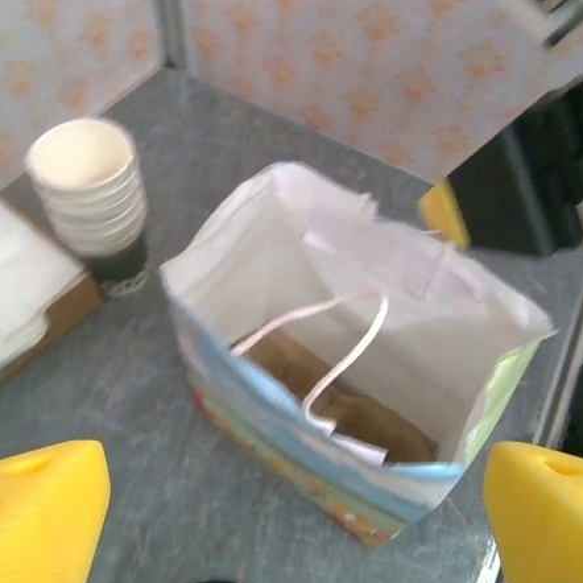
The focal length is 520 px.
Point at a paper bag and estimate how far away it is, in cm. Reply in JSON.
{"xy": [435, 340], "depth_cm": 37.7}
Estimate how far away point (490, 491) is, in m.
0.093
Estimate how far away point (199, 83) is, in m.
0.829
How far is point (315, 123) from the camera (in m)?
0.845
